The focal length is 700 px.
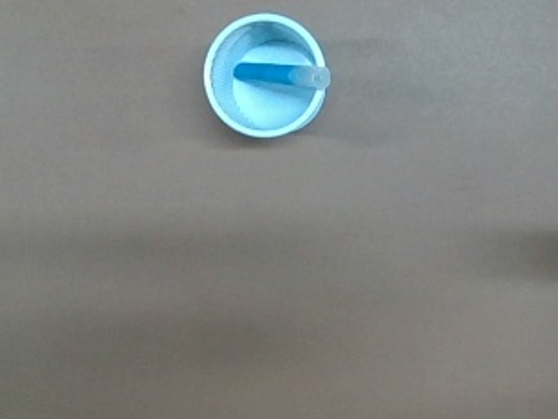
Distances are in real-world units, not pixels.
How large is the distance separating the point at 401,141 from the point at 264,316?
7.89 inches

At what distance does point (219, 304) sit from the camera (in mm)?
642

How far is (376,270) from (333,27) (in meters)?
0.215

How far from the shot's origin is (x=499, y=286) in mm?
616

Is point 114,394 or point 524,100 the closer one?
point 524,100

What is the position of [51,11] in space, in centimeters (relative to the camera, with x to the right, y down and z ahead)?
(-19.9, -17.3, 62.3)

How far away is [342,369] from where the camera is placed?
639 mm

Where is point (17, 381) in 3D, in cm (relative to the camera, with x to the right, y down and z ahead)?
(-24.9, 16.5, 67.0)

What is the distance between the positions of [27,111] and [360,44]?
301 mm

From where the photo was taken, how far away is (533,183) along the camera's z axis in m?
0.602

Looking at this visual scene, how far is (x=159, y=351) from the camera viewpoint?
2.142 ft

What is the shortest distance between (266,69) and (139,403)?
1.093 feet

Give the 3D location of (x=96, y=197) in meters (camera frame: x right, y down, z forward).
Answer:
(-0.165, -0.010, 0.640)

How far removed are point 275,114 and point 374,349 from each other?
23.0 cm

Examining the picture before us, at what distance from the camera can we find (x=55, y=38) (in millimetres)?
626

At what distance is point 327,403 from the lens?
2.114ft

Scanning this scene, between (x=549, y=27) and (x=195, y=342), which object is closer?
(x=549, y=27)

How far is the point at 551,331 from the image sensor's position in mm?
616

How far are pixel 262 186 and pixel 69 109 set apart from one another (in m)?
0.186

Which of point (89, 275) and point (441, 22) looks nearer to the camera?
point (441, 22)

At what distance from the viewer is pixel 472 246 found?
2.014 feet
